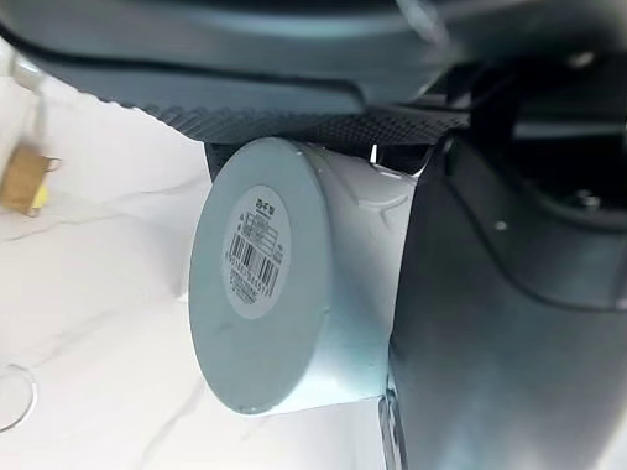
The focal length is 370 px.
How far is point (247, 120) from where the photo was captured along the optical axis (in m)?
0.08

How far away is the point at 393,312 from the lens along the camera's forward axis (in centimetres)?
7.3

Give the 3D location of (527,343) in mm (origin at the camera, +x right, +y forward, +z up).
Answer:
(26, 45, -13)

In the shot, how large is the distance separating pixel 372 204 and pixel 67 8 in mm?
58

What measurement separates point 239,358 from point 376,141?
62 mm

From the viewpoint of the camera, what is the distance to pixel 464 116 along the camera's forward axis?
0.221ft

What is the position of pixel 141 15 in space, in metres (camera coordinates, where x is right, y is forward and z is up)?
(-0.019, 0.042, 0.025)

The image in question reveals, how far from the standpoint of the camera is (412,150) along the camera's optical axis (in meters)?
0.10

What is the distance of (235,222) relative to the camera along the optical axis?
3.87 inches

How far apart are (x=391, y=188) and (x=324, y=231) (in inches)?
0.92

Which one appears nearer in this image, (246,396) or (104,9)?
(104,9)

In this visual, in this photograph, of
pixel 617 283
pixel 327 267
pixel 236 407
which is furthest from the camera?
pixel 236 407

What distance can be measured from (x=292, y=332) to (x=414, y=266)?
30 mm

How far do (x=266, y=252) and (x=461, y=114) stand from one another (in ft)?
0.16

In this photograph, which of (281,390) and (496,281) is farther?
(281,390)

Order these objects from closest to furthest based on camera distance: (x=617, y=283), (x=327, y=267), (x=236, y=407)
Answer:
(x=617, y=283)
(x=327, y=267)
(x=236, y=407)

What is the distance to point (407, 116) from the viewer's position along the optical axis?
69mm

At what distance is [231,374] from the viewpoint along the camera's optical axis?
9.3 cm

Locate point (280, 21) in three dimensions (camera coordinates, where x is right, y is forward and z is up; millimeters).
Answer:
(-4, 41, 24)

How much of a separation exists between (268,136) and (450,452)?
0.07m

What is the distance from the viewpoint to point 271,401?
8.0 centimetres

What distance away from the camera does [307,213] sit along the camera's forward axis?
76mm

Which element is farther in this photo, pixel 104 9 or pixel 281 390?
pixel 281 390
